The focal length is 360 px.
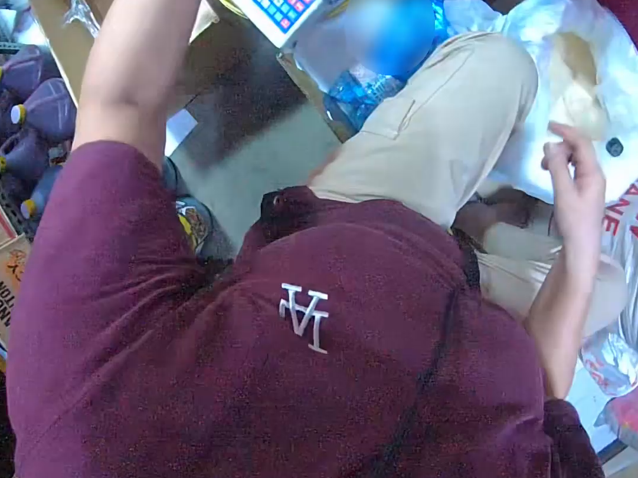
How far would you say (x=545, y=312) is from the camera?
339 millimetres

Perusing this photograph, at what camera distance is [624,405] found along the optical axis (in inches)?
37.94

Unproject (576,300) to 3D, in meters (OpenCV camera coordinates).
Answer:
(0.264, 0.068, 0.305)

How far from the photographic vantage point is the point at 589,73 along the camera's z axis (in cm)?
51.8

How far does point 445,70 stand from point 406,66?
20.8 cm

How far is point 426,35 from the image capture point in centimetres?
53.1

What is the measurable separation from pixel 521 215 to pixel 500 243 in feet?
0.34

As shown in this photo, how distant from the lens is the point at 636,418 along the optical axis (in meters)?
0.89

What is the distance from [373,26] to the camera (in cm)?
54.0

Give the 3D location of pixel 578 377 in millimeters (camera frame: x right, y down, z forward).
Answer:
(1009, 573, 1097)

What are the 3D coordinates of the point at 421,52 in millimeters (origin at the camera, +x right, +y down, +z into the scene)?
(169, -319, 544)

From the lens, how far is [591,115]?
519mm

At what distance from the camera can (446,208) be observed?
0.45m

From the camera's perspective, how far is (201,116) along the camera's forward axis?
0.82 metres
